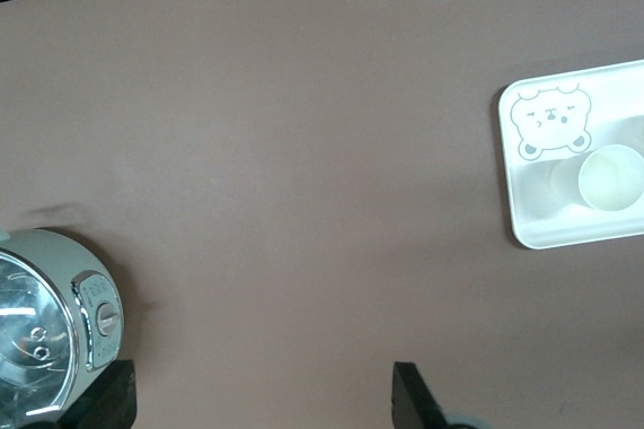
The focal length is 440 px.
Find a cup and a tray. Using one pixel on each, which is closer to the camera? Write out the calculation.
Cup: pixel (615, 176), depth ≈ 49.2 cm
Tray: pixel (536, 217), depth ≈ 57.7 cm
Depths: 49.2 < 57.7
Closer to the camera: cup
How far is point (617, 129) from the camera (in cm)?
56.4
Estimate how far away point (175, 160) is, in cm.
60.4
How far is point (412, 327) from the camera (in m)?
0.603
